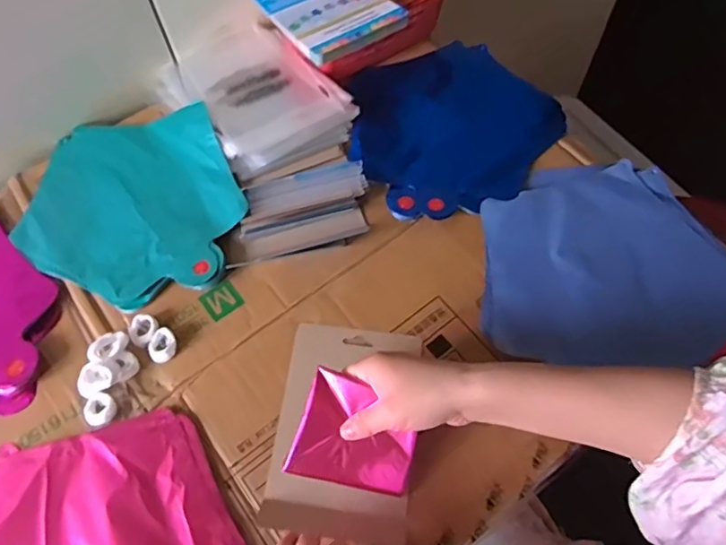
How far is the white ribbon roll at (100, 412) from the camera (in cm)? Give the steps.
Edges: (100, 392), (100, 427)
Physical size ≈ 3.0 cm
Apparent size = 427 - 392 = 35 px
Focal length ≈ 560 px
Distance from the camera = focal length × physical size / apparent size = 560 × 3.0 / 35 = 48.0 cm
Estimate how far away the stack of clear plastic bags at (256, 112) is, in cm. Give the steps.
Edges: (203, 43), (314, 153)
Physical size ≈ 18.0 cm
Apparent size = √((314 - 203)² + (153 - 43)²) = 156 px
Distance from the camera = focal length × physical size / apparent size = 560 × 18.0 / 156 = 64.6 cm
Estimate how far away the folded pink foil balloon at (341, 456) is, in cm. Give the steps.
Edges: (301, 419), (413, 453)
Physical size ≈ 9.3 cm
Apparent size = √((413 - 301)² + (453 - 419)²) = 117 px
Distance from the camera = focal length × physical size / apparent size = 560 × 9.3 / 117 = 44.5 cm
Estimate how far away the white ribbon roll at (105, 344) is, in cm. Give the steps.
Edges: (87, 357), (128, 335)
Physical size ≈ 4.1 cm
Apparent size = √((128 - 87)² + (357 - 335)²) = 47 px
Distance from the camera = focal length × physical size / apparent size = 560 × 4.1 / 47 = 48.9 cm
